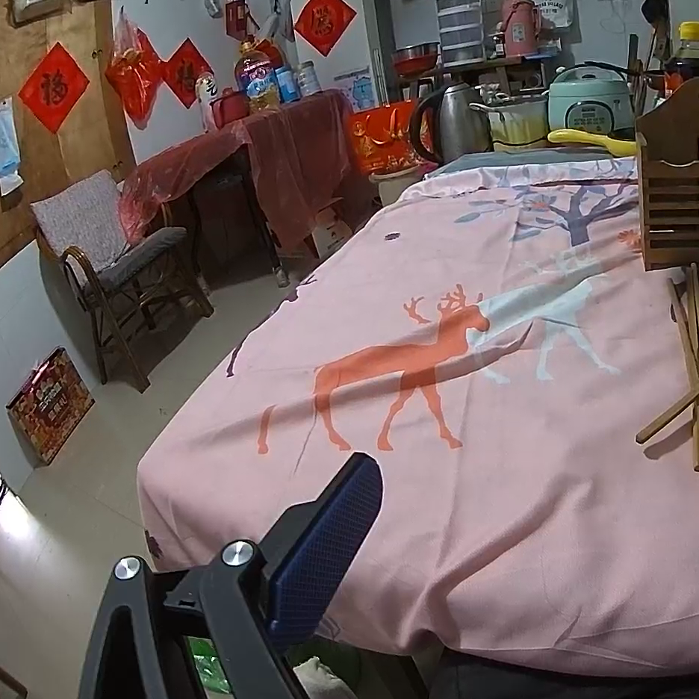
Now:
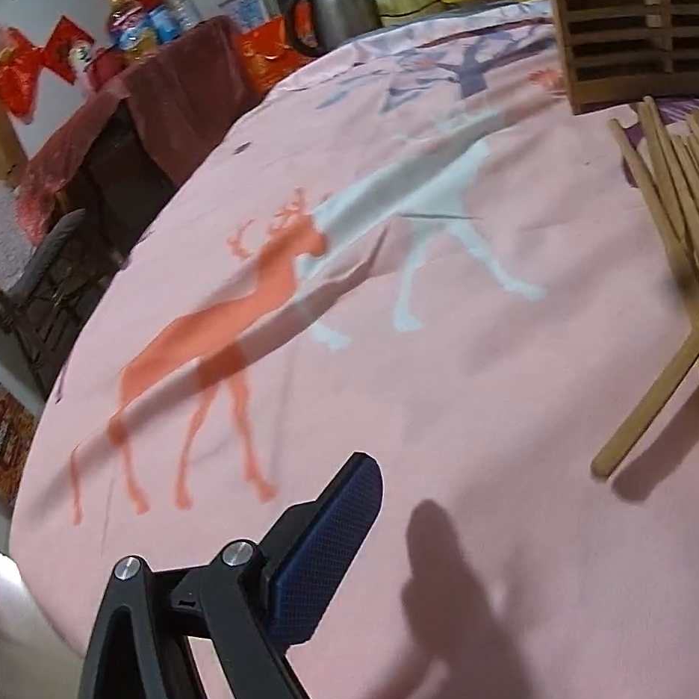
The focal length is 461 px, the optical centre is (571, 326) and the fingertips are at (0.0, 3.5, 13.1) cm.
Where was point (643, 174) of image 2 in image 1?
[681, 315]
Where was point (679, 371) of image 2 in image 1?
[680, 407]
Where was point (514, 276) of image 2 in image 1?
[604, 362]
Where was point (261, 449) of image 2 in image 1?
[452, 426]
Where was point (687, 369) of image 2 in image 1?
[684, 407]
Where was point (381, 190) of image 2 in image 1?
[524, 300]
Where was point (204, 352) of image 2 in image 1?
[405, 369]
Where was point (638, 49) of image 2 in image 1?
[691, 230]
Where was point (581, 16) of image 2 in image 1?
[657, 206]
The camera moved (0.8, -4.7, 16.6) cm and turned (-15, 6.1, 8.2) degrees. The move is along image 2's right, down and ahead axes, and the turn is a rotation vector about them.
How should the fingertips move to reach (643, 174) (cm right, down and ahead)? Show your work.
Match in image 1: (681, 315)
Lens distortion: small
Corrected for the turn = (681, 315) rotated by (15, -6.1, -8.2) degrees = (622, 180)
Disparity in x = 622 − 643 = -21 px
Pixels from centre = 622 − 571 = 51 px
Depth = (focal length × move right − pixels from centre × move ahead) / disparity = (461 × 0.8 − 51 × 16.6) / (-21) = (368.8 − 846.6) / (-21) = -477.8 / (-21) = 22.8 cm
Right of the camera ≈ 3.7 cm
Down from the camera ≈ -7.9 cm
From the fingertips = (right, down, depth) − fingertips = (3.7, -7.9, 22.8) − (0.0, 3.5, 13.1) = (3.7, -11.4, 9.7) cm
Between the fingers? no
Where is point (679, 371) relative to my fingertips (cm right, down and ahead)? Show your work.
Match in image 1: (680, 407)
Lens distortion: small
Corrected for the turn = (680, 407) rotated by (15, -6.1, -8.2) degrees = (630, 273)
Disparity in y = 273 − 371 = -98 px
Pixels from centre = 273 − 326 = -53 px
Depth = (focal length × move down − pixels from centre × move ahead) / disparity = (461 × (-4.7) − (-53) × 16.6) / (-98) = (-2166.7 − (-879.8)) / (-98) = -1286.9 / (-98) = 13.1 cm
Right of the camera = (x − centre x) × depth / focal length = (679 − 571) × 13.1 / 461 = 3.1 cm
Down from the camera = (y − centre y) × depth / focal length = (371 − 326) × 13.1 / 461 = 1.3 cm
From the fingertips = (right, down, depth) − fingertips = (3.1, 1.3, 13.1) − (0.0, 3.5, 13.1) = (3.1, -2.2, 0.0) cm
Between the fingers? no
